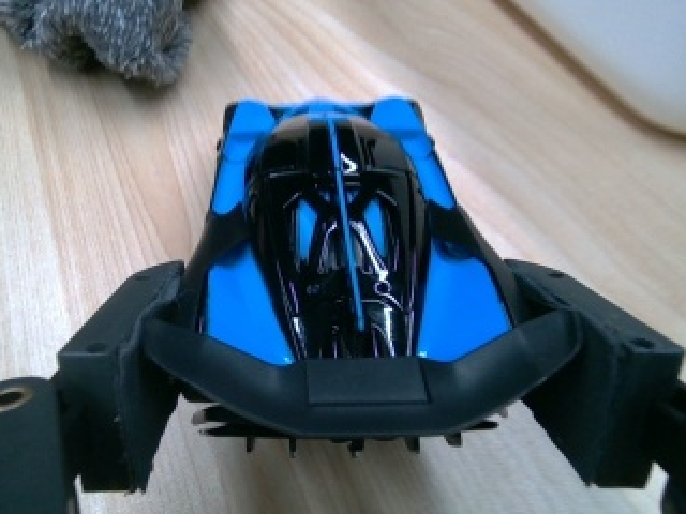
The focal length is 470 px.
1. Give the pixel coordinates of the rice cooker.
Rice cooker not found.
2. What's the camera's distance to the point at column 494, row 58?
Approximately 9.2 in.
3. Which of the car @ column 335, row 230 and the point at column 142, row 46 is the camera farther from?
The point at column 142, row 46.
